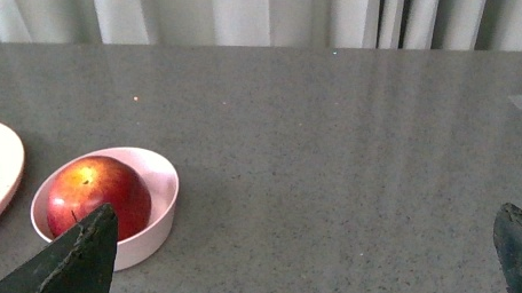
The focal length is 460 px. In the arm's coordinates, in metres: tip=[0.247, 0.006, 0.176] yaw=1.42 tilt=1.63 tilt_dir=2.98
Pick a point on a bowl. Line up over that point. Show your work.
Bowl: pixel (159, 176)
Where the gripper would land: below the image
Offset right in the image ≈ -0.115 m
Offset up in the image ≈ 0.278 m
Image right, in the arm's axes = (cos(yaw), sin(yaw)) = (cos(1.42), sin(1.42)) = (0.150, 0.989)
Image up, in the arm's axes = (-sin(yaw), cos(yaw)) = (-0.989, 0.150)
Move = offset right × image right + offset up × image up = -0.115 × (0.150, 0.989) + 0.278 × (-0.989, 0.150) = (-0.292, -0.072) m
Target = tip + move = (0.247, 0.006) + (-0.292, -0.072) = (-0.045, -0.066) m
Distance to move = √((-0.292)² + (-0.072)²) = 0.301 m
Lined up before the move (within 0.02 m)? 0.301 ≥ 0.02, so no
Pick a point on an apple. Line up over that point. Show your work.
Apple: pixel (91, 182)
Where the gripper would land: below the image
Offset right in the image ≈ -0.151 m
Offset up in the image ≈ 0.214 m
Image right, in the arm's axes = (cos(yaw), sin(yaw)) = (cos(1.42), sin(1.42)) = (0.150, 0.989)
Image up, in the arm's axes = (-sin(yaw), cos(yaw)) = (-0.989, 0.150)
Move = offset right × image right + offset up × image up = -0.151 × (0.150, 0.989) + 0.214 × (-0.989, 0.150) = (-0.234, -0.117) m
Target = tip + move = (0.247, 0.006) + (-0.234, -0.117) = (0.013, -0.111) m
Distance to move = √((-0.234)² + (-0.117)²) = 0.262 m
Lined up before the move (within 0.02 m)? 0.262 ≥ 0.02, so no
